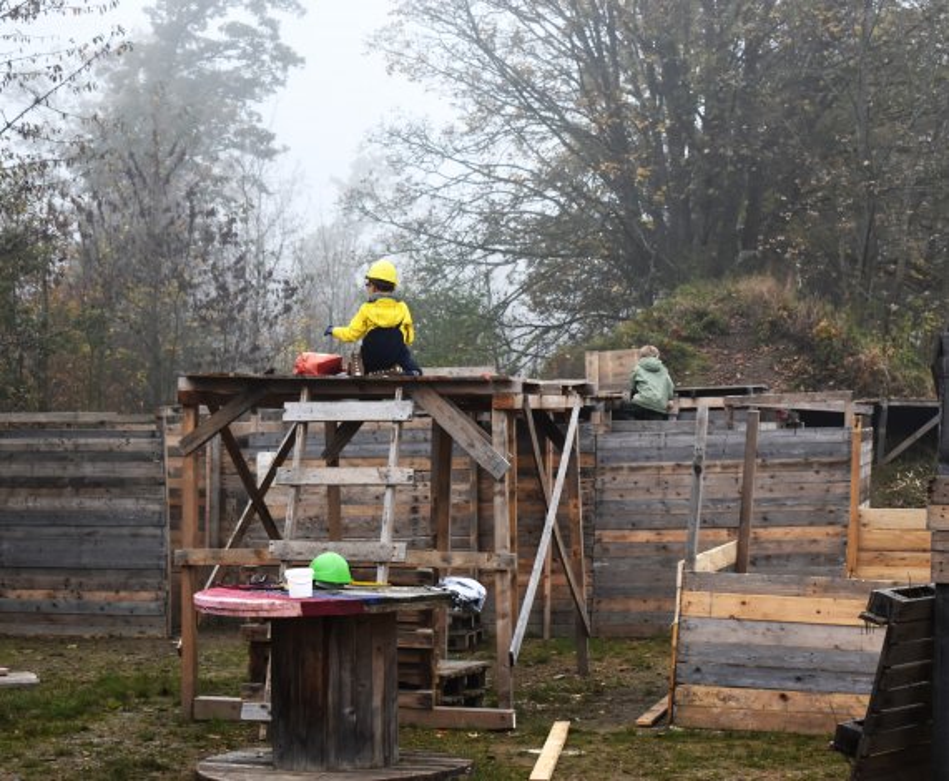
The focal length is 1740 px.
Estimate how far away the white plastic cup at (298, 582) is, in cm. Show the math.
Edges: (298, 567), (298, 598)
True span ≈ 17.7 cm
Span in pixels = 598 − 567 = 31 px
Depth = focal length × true span / span in pixels = 1740 × 17.7 / 31 = 993.5 cm
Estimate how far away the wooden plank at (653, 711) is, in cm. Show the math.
Edges: (636, 725), (669, 696)
True span ≈ 32.6 cm
Span in pixels = √((669 − 636)² + (725 − 696)²) = 44 px
Depth = focal length × true span / span in pixels = 1740 × 32.6 / 44 = 1289.2 cm
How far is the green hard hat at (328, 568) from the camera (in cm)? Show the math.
Edges: (310, 568), (350, 568)
True span ≈ 23.8 cm
Span in pixels = 350 − 310 = 40 px
Depth = focal length × true span / span in pixels = 1740 × 23.8 / 40 = 1035.3 cm
